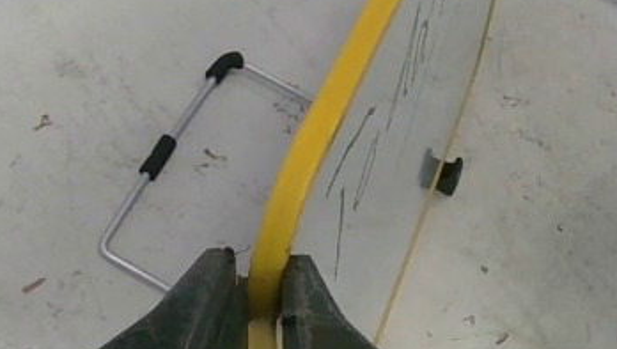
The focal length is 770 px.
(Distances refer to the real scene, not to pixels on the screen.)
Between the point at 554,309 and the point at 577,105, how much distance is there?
176 mm

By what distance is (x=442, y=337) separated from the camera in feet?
1.509

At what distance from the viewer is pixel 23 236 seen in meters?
0.386

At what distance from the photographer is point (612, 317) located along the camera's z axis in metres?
0.519

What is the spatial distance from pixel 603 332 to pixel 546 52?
8.82 inches

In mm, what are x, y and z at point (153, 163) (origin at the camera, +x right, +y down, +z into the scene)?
(-87, -6, 430)

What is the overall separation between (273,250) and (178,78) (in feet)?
1.124

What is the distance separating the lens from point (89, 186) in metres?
0.412

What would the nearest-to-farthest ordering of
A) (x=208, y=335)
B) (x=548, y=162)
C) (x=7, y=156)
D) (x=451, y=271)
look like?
(x=208, y=335) → (x=7, y=156) → (x=451, y=271) → (x=548, y=162)

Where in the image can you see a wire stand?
(160, 156)

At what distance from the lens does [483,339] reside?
1.547ft

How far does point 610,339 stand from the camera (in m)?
0.511

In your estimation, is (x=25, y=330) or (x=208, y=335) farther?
(x=25, y=330)

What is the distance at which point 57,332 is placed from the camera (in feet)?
1.222

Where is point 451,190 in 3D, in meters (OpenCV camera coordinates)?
(0.093, 0.011, 0.507)

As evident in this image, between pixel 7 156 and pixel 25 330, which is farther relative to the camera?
pixel 7 156

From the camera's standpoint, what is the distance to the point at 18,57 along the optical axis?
1.405 feet

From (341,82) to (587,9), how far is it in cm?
56.2
